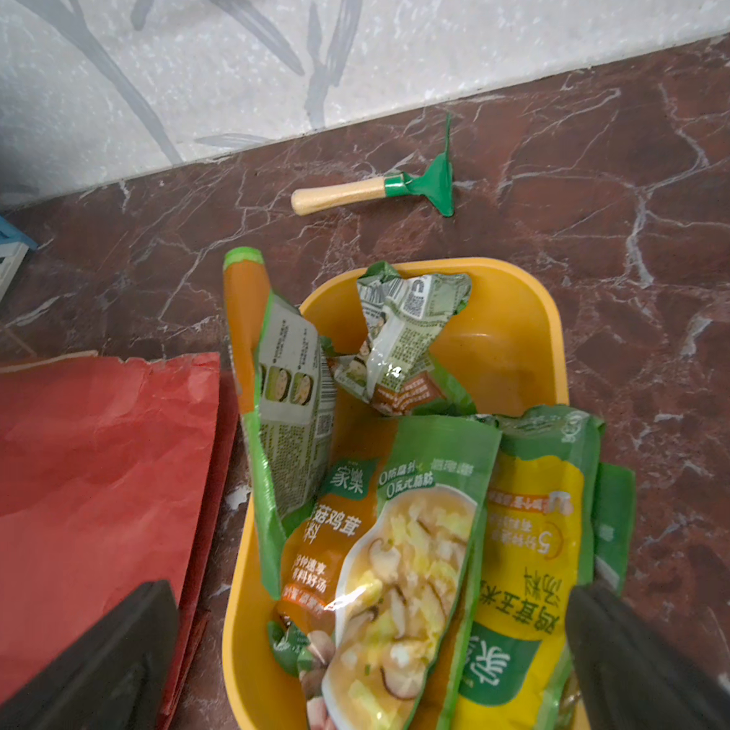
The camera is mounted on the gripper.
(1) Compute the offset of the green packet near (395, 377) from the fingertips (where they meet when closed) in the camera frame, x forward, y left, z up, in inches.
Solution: [5.3, -0.6, 1.7]
